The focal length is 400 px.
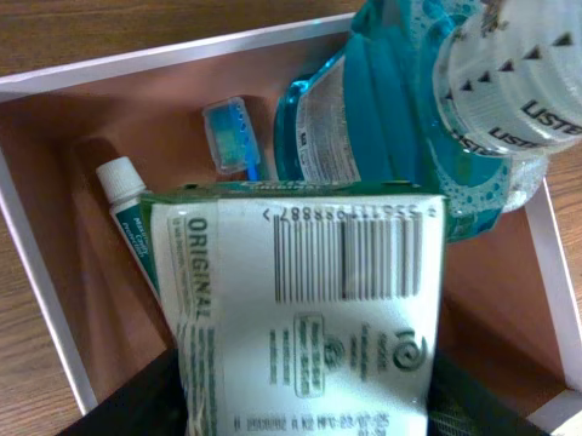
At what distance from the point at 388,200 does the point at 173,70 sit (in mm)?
101

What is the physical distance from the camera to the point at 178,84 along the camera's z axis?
152 millimetres

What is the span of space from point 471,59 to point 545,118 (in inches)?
0.75

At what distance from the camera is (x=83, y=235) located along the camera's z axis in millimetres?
194

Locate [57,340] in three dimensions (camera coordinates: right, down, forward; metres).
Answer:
(-0.067, 0.035, 0.114)

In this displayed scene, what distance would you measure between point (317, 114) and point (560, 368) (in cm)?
17.0

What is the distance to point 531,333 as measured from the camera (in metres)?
0.20

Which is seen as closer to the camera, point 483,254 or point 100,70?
point 100,70

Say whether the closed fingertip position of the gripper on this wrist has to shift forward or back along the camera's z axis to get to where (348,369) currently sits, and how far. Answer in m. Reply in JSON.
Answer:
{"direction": "back", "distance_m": 0.024}

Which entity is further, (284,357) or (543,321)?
(543,321)

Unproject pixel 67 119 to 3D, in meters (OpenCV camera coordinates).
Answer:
(-0.089, -0.039, 0.158)

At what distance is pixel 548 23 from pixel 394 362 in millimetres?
64

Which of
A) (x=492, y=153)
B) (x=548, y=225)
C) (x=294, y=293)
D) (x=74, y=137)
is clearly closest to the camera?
(x=294, y=293)

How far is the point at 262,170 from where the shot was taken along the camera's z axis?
0.22m

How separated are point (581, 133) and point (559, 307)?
0.457 ft

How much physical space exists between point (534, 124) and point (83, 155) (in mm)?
194

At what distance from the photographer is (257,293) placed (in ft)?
0.22

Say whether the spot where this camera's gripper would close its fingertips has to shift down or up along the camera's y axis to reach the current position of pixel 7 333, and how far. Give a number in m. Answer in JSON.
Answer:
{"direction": "down", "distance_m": 0.021}

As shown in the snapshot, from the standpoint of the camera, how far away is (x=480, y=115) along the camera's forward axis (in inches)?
3.16

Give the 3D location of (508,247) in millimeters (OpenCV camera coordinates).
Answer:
(108, 15, 191)

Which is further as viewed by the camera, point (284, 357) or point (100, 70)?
point (100, 70)

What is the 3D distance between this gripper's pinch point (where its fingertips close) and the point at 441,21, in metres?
0.09

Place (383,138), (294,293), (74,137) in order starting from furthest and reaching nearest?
(74,137) → (383,138) → (294,293)

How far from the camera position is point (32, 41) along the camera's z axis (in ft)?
0.63

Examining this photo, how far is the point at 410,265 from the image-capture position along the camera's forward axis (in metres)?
0.07

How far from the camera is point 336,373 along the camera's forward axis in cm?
7.2

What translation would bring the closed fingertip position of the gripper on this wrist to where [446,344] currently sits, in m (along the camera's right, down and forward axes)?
(0.101, 0.050, 0.161)
